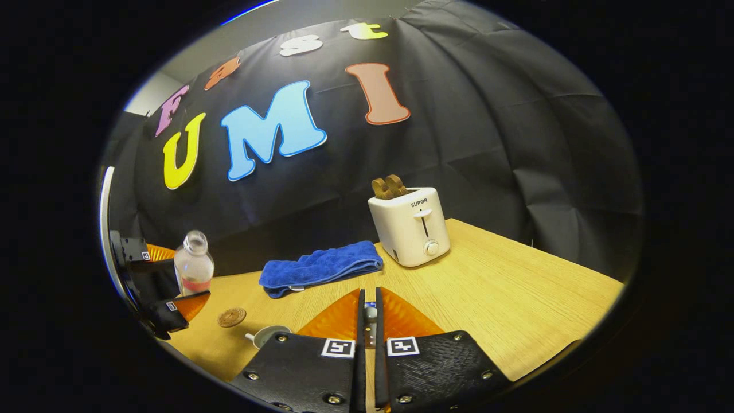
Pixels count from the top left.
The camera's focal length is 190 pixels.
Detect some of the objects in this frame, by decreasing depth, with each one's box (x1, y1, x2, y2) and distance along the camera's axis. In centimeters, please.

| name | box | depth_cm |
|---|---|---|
| colorful letter | [345, 63, 410, 125] | 52.1 |
| colorful letter | [221, 81, 327, 181] | 47.3 |
| blue towel | [259, 241, 383, 298] | 44.5 |
| white toaster | [368, 188, 450, 267] | 33.7 |
| round wooden coaster | [217, 308, 246, 328] | 29.1 |

